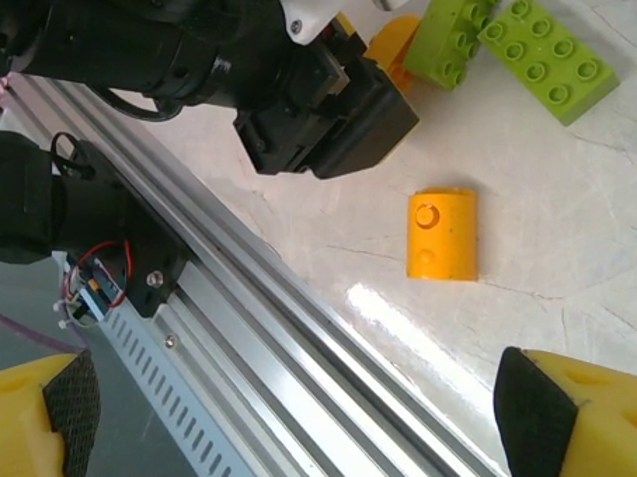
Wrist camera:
Estimate how much forward motion is left before the fingertips draw even with the aluminium rail seen at (267,299). (Unit: cm) Return JSON.
Answer:
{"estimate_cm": 23.0}
gripper has to go left to reach the aluminium rail seen at (267,299)? Return JSON.
Answer:
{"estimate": true}
